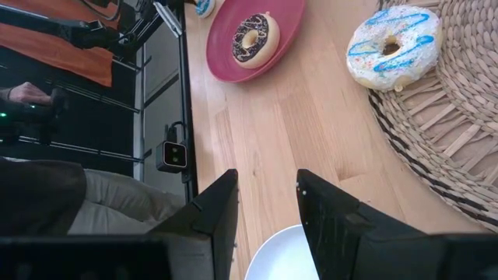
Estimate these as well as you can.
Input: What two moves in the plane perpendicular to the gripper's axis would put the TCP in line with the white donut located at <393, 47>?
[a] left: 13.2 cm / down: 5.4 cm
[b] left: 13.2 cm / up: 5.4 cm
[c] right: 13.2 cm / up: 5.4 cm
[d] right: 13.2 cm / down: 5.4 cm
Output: [c] right: 13.2 cm / up: 5.4 cm
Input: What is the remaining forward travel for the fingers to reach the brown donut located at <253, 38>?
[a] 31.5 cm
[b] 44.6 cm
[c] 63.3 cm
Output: [a] 31.5 cm
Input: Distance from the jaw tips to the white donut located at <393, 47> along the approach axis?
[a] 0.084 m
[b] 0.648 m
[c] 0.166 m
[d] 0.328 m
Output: [c] 0.166 m
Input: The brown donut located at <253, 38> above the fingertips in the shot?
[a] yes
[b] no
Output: [a] yes
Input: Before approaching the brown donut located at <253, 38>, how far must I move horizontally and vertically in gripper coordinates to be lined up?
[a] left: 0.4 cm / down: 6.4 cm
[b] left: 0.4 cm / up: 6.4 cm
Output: [b] left: 0.4 cm / up: 6.4 cm
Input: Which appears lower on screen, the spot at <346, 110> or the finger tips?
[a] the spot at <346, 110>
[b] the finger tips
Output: [b] the finger tips
